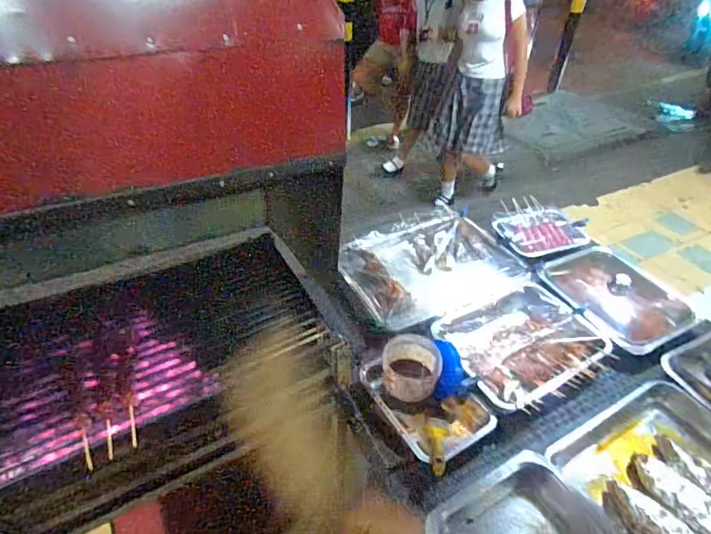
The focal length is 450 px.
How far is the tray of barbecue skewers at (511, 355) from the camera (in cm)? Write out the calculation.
Edges: (481, 391), (581, 315)
Physical size parallel to the image plane ~ 28.7 cm
Size in pixels = sqrt((581 - 481)**2 + (391 - 315)**2) = 126 px
Distance = focal length * physical size / size in pixels = 450 * 28.7 / 126 = 102.5 cm
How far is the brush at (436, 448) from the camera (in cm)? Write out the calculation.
Edges: (433, 425), (435, 476)
Physical size parallel to the image plane ~ 9.7 cm
Size in pixels = sqrt((435 - 433)**2 + (476 - 425)**2) = 51 px
Distance = focal length * physical size / size in pixels = 450 * 9.7 / 51 = 85.6 cm
